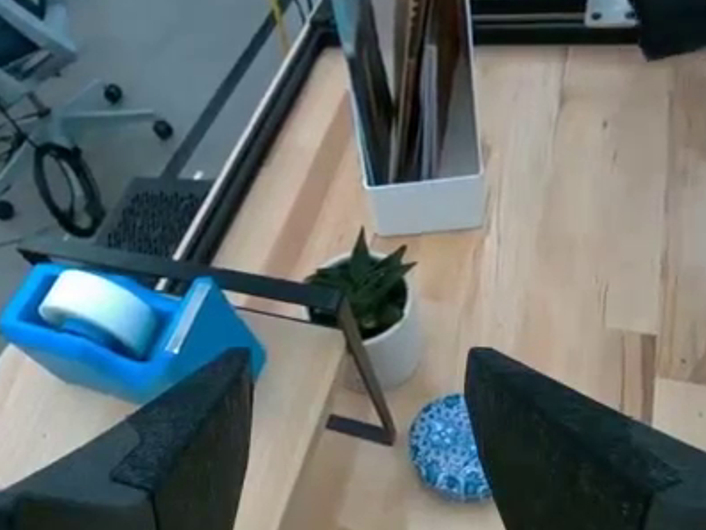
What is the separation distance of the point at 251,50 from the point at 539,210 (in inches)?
78.98

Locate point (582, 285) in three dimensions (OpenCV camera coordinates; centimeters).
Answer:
(16.9, 1.5, 43.8)

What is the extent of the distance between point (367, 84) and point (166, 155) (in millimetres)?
1685

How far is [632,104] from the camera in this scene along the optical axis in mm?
536

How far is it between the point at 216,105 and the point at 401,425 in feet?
6.19

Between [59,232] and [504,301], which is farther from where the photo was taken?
[59,232]

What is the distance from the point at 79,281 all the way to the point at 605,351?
33.8 cm

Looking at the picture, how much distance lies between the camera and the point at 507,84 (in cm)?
58.5

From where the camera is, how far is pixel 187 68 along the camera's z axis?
88.74 inches

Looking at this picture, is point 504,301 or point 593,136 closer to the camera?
point 504,301

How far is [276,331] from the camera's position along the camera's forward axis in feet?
0.94

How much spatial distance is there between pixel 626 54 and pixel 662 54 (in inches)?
9.82

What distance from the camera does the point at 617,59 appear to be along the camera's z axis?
574mm

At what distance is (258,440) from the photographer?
25.5 centimetres

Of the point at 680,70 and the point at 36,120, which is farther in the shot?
the point at 36,120

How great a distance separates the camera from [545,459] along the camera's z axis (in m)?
0.08

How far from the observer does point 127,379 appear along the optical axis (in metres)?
0.24

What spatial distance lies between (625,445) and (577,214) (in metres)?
0.44

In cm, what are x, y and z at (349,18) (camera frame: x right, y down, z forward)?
(-0.3, -16.7, 39.4)

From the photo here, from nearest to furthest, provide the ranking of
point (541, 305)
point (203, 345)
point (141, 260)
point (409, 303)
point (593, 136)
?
point (203, 345) → point (141, 260) → point (409, 303) → point (541, 305) → point (593, 136)

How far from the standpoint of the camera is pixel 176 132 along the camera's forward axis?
2.02 metres

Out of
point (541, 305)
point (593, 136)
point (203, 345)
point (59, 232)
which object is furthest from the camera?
point (59, 232)

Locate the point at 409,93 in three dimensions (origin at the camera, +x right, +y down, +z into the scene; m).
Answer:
(0.042, -0.129, 0.441)
